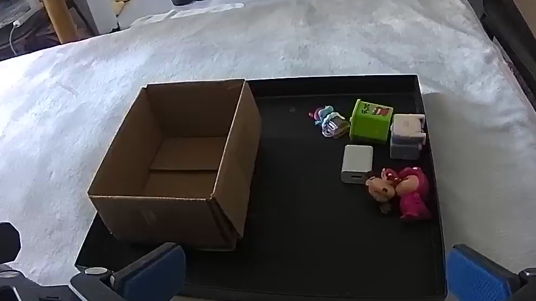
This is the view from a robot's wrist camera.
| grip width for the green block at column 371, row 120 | 5 cm. |
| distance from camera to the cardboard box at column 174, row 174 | 50 cm. |
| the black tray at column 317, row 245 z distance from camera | 42 cm. |
